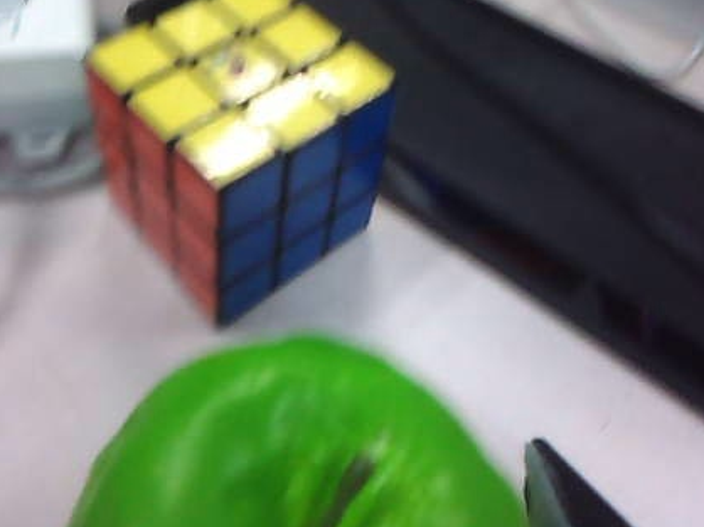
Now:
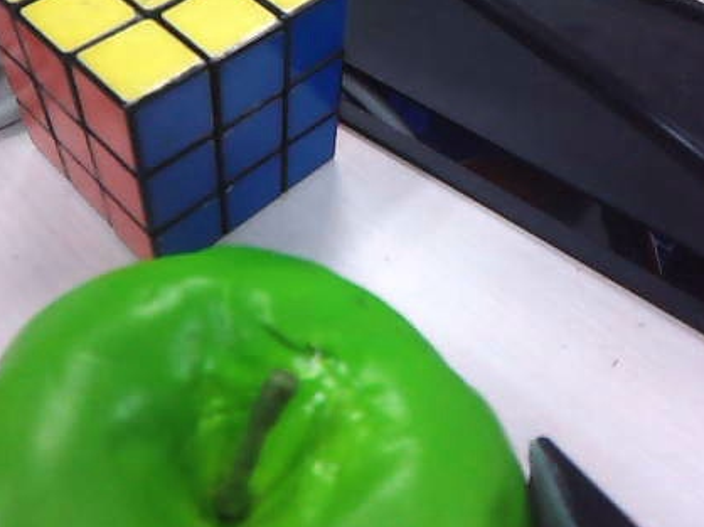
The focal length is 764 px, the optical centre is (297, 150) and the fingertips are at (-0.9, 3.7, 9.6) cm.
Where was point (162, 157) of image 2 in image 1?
[236, 230]
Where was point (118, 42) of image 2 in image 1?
[209, 133]
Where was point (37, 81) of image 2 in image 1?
[131, 158]
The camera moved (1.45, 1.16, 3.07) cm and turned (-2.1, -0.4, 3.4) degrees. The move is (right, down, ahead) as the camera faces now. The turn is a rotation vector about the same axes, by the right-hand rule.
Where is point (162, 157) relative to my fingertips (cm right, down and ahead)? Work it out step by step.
In image 1: (236, 230)
Lens distortion: small
Without the rotation = (236, 230) rotated by (2.1, 0.4, -3.4) degrees = (246, 205)
Disparity in x = 246 - 162 = 84 px
Pixels from centre = 246 - 297 = -51 px
Depth = (focal length × move right - pixels from centre × move ahead) / disparity = (764 × 1.45 - (-51) × 3.07) / 84 = (1107.8 - (-156.57)) / 84 = 1264.37 / 84 = 15.1 cm
Right of the camera = (x - centre x) × depth / focal length = (162 - 297) × 15.1 / 764 = -2.7 cm
Down from the camera = (y - centre y) × depth / focal length = (157 - 150) × 15.1 / 764 = 0.1 cm
Offset = (right, down, depth) - fingertips = (-2.7, 0.1, 15.1) - (-0.9, 3.7, 9.6) = (-1.8, -3.6, 5.5) cm
Between the fingers? no
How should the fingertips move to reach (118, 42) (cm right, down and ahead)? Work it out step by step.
In image 1: (209, 133)
Lens distortion: small
Without the rotation = (209, 133) rotated by (2.1, 0.4, -3.4) degrees = (213, 110)
Disparity in x = 213 - 118 = 95 px
Pixels from centre = 213 - 297 = -84 px
Depth = (focal length × move right - pixels from centre × move ahead) / disparity = (764 × 1.45 - (-84) × 3.07) / 95 = (1107.8 - (-257.88)) / 95 = 1365.68 / 95 = 14.4 cm
Right of the camera = (x - centre x) × depth / focal length = (118 - 297) × 14.4 / 764 = -3.4 cm
Down from the camera = (y - centre y) × depth / focal length = (42 - 150) × 14.4 / 764 = -2.0 cm
Offset = (right, down, depth) - fingertips = (-3.4, -2.0, 14.4) - (-0.9, 3.7, 9.6) = (-2.5, -5.7, 4.8) cm
Between the fingers? no
